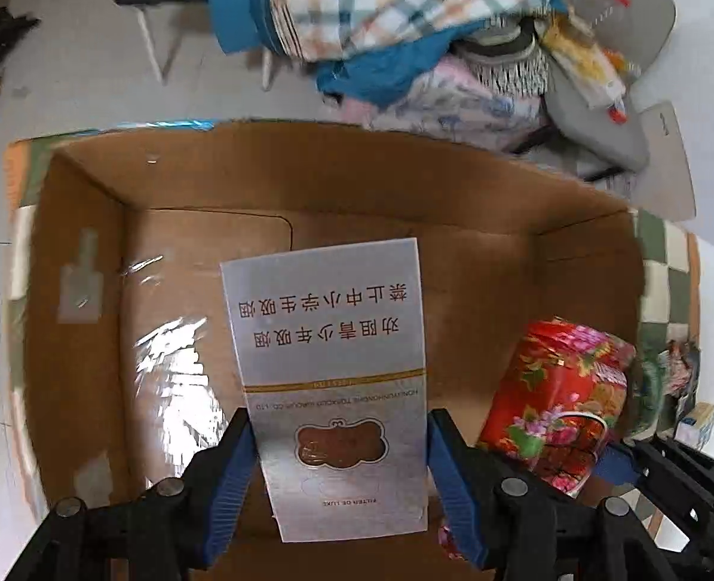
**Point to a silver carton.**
x=331, y=343

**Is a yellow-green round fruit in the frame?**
no

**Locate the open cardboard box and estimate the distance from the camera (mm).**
x=86, y=248, 164 millimetres

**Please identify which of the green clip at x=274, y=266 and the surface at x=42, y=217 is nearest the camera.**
not found

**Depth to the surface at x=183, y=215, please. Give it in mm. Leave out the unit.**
219

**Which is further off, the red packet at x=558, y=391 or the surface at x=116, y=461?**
surface at x=116, y=461

